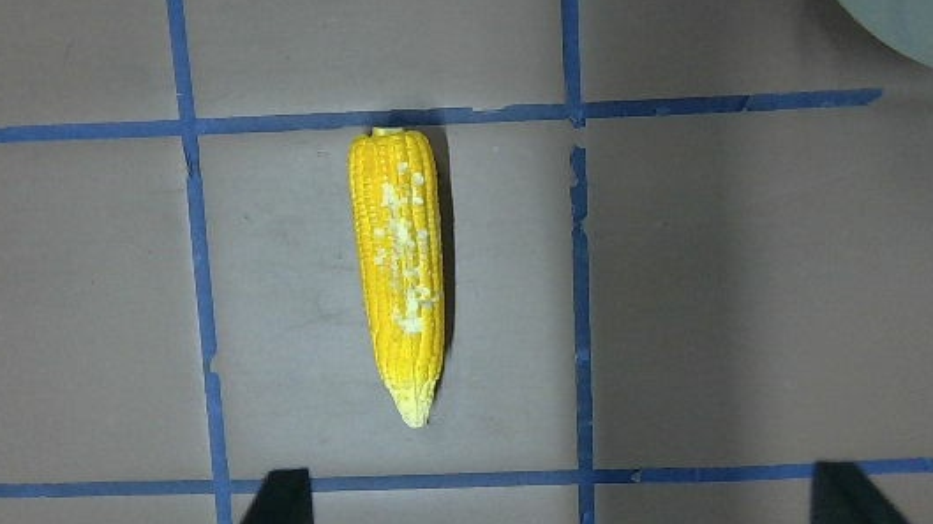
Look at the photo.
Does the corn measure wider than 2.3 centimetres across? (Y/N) Y
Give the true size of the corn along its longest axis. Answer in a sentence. The physical length of the corn comes to roughly 18.0 centimetres.
